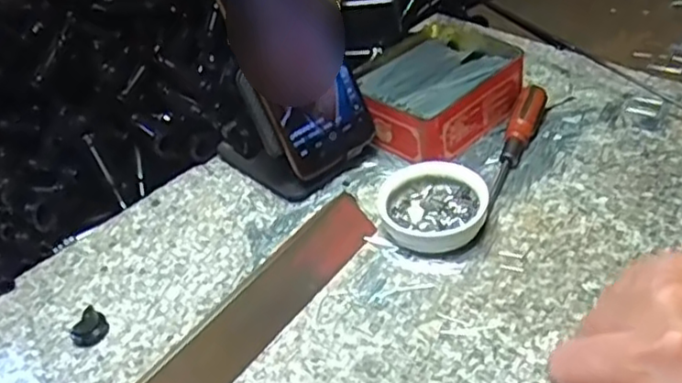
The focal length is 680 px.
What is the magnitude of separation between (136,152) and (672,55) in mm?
502

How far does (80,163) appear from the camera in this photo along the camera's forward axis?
0.543 m

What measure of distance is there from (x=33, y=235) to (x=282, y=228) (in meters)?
0.183

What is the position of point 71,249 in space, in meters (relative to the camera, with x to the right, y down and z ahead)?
(-0.204, 0.044, 0.515)

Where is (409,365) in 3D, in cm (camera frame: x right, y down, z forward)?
(3.9, 10.0, 39.0)

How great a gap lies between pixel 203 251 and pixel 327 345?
13.2 centimetres

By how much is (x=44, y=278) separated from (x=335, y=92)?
0.255 metres

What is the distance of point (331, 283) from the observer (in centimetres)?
44.8

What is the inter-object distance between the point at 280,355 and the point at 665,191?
284 mm

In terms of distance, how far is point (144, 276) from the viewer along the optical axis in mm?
480

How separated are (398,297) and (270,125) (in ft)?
0.516

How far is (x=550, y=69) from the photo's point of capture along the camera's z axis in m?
0.612

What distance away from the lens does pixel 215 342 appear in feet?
1.366

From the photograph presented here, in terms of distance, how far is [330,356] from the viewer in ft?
1.323

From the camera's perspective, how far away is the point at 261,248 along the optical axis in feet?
1.589

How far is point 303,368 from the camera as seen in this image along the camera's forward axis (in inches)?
15.74

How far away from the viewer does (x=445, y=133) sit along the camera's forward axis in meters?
0.511

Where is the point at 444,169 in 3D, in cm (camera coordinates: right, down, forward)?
(7.3, -1.5, 48.1)

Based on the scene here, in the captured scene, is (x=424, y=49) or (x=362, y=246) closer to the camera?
(x=362, y=246)

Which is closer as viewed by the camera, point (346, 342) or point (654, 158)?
point (346, 342)

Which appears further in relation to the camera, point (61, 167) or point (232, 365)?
point (61, 167)

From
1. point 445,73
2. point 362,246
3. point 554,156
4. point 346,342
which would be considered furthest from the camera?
point 445,73

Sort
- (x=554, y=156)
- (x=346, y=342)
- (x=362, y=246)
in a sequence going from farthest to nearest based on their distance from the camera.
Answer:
(x=554, y=156) → (x=362, y=246) → (x=346, y=342)
